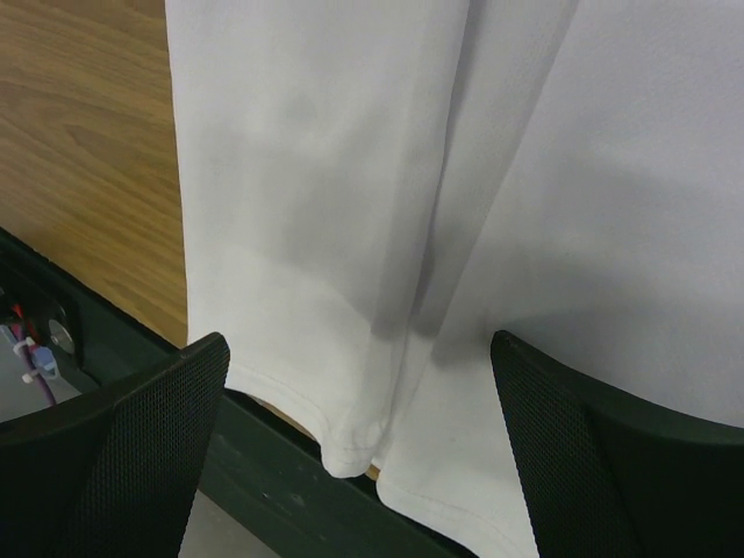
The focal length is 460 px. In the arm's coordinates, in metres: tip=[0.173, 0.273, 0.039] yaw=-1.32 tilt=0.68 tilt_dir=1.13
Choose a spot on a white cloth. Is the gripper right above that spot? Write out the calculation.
White cloth: at (572, 221)
Going straight down, the gripper lands at: (385, 317)
Error right in the image ≈ 0.056 m
Error up in the image ≈ 0.044 m
Image right, in the arm's axes = (cos(yaw), sin(yaw)) = (cos(-1.32), sin(-1.32)) = (0.248, -0.969)
Image up, in the arm's axes = (-sin(yaw), cos(yaw)) = (0.969, 0.248)
Move = error right * image right + error up * image up = 0.056 * (0.248, -0.969) + 0.044 * (0.969, 0.248) = (0.057, -0.043) m
Goal = tip + move = (0.173, 0.273) + (0.057, -0.043) = (0.230, 0.230) m
Length of the move = sqrt(0.057^2 + (-0.043)^2) = 0.071 m
Lined up (within 0.02 m)? 0.071 >= 0.02, so no
